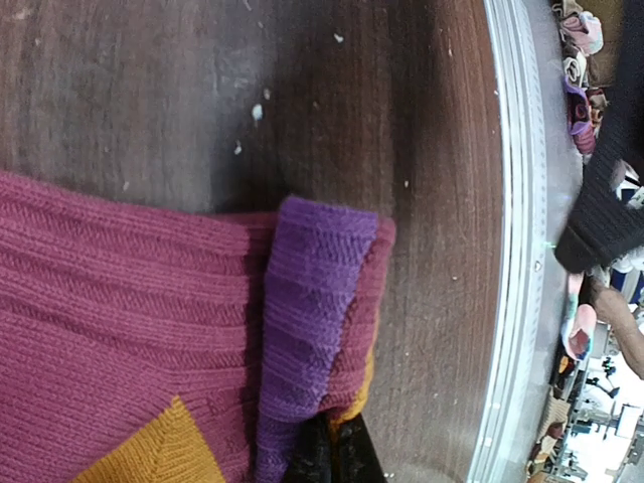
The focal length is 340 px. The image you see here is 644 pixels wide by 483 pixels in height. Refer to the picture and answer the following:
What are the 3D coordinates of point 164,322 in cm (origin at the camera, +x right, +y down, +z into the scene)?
(-3.7, 1.6, 6.9)

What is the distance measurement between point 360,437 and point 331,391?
1.4 centimetres

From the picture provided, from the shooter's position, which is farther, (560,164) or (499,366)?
(560,164)

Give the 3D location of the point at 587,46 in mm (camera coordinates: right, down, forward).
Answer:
(466, -373, 415)

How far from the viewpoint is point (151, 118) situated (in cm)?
6.5

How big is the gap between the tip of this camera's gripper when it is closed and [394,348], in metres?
0.051

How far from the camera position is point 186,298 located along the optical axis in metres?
0.073

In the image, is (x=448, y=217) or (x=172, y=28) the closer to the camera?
(x=172, y=28)

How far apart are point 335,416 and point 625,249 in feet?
0.282

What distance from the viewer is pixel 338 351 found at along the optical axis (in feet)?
0.255

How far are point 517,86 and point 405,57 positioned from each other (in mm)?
176

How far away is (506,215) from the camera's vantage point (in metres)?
0.216

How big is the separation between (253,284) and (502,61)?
250mm

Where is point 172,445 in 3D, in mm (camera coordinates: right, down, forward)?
(-40, 49, 70)

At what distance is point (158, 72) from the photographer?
6.4 centimetres

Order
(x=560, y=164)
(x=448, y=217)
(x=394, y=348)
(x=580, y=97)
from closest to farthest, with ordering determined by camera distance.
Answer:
(x=394, y=348) → (x=448, y=217) → (x=560, y=164) → (x=580, y=97)

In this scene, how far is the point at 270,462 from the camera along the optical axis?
8.2cm

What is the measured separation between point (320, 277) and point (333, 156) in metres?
0.046

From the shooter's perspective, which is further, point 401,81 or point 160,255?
point 401,81

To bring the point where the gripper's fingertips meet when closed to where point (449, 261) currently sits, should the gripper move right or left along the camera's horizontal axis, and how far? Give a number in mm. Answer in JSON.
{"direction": "right", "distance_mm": 57}

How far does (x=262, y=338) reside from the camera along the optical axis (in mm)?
89

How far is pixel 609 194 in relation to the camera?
65 millimetres

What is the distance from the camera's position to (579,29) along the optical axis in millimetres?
398

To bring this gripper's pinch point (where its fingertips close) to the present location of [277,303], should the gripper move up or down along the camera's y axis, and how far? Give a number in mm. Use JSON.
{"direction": "up", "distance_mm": 41}

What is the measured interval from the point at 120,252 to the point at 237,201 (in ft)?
0.107

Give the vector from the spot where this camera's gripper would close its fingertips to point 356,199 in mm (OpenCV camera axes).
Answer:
(8, -70, 19)

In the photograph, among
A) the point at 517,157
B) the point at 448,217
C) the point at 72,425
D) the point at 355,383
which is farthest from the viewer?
the point at 517,157
